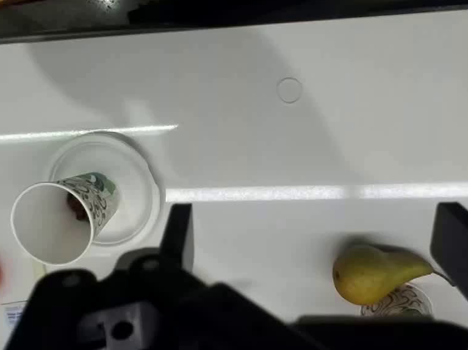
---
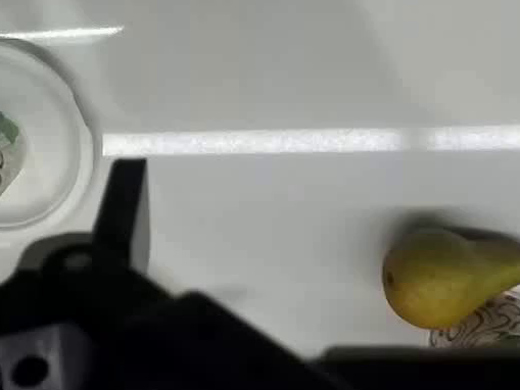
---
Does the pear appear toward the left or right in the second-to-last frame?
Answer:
right
